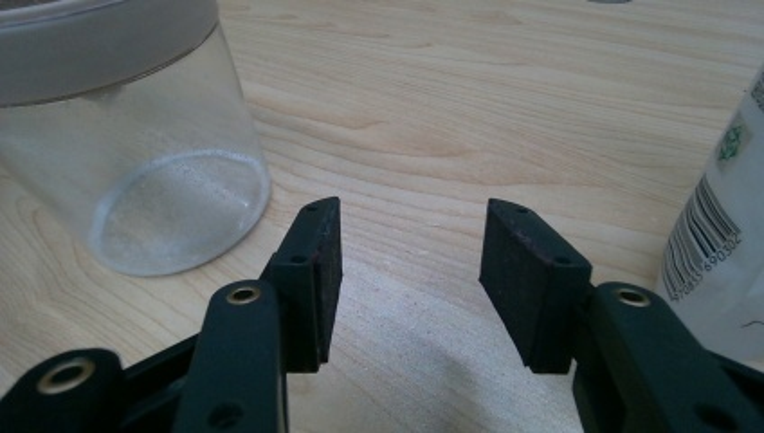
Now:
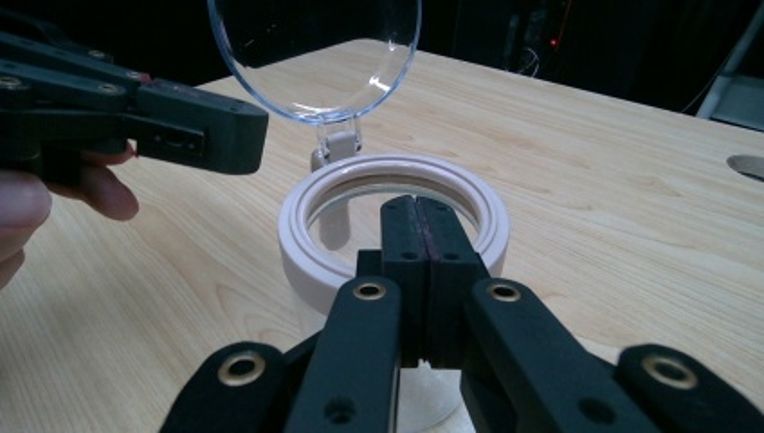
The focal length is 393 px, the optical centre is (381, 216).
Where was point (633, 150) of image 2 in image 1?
out of view
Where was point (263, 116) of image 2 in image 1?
moved
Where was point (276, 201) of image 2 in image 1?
hidden
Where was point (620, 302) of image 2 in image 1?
[442, 118]
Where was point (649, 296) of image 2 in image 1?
[472, 110]
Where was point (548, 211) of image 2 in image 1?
[385, 54]
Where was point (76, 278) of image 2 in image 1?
out of view
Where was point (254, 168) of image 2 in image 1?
moved
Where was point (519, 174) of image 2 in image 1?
[361, 25]
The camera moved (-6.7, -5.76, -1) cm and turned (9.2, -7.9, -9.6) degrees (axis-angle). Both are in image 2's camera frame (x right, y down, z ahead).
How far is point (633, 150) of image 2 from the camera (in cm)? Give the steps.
Match in image 1: out of view, so can't triangulate
Depth by eye ≈ 35.2 cm
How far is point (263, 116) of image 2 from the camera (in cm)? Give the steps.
Match in image 1: it moved, so can't triangulate
Depth by eye ≈ 13.5 cm
